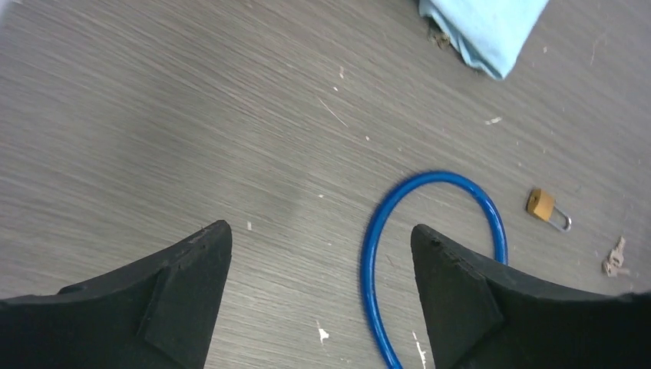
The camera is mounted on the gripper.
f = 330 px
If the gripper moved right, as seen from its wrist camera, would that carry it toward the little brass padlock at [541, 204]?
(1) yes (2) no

1

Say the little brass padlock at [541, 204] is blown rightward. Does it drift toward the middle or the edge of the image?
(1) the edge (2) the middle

1

